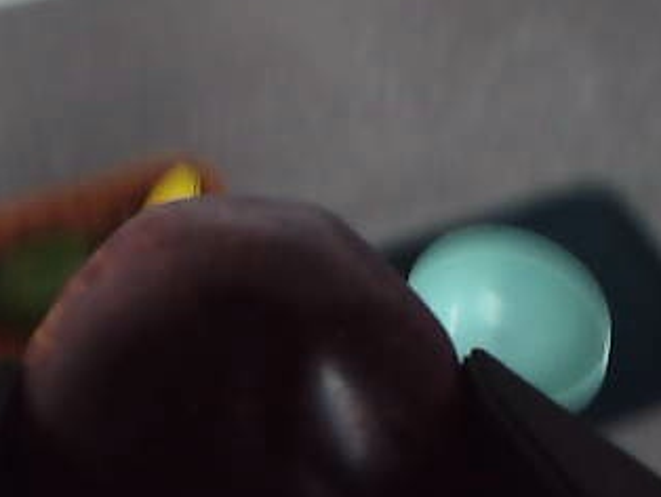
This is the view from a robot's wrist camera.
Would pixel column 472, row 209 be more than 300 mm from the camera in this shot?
yep
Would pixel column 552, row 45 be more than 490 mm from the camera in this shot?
yep
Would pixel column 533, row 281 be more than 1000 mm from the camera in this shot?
nope
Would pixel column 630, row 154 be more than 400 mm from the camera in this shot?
yep
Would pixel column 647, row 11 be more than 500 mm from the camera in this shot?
yep
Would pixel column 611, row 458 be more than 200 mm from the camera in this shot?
nope
